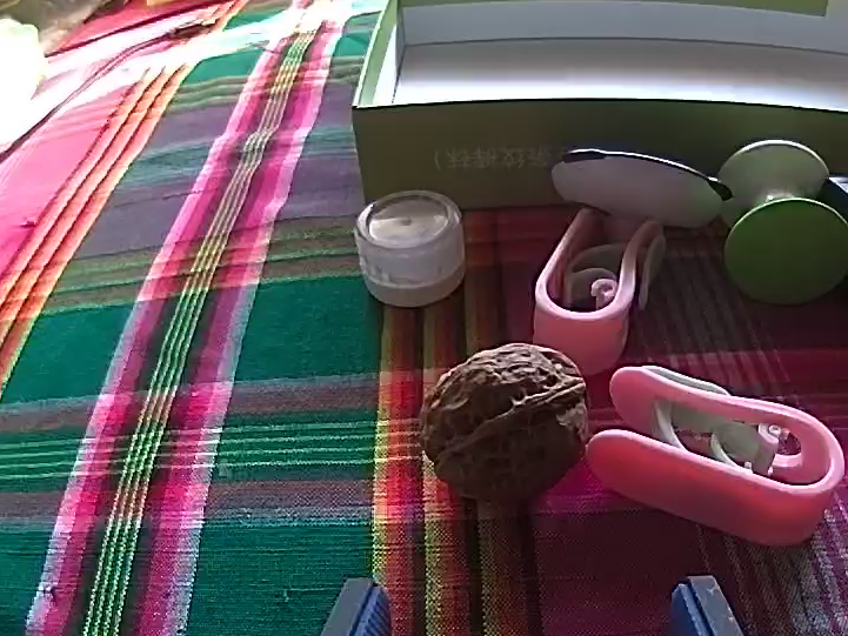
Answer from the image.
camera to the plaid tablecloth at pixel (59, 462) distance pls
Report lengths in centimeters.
15.0 cm
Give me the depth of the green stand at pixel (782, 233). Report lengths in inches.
6.5 in
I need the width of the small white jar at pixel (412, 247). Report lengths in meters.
0.027 m
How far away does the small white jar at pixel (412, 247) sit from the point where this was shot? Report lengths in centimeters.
16.9 cm
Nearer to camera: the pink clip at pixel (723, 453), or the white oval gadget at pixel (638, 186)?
the pink clip
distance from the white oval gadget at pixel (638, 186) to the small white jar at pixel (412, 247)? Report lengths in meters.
0.057 m
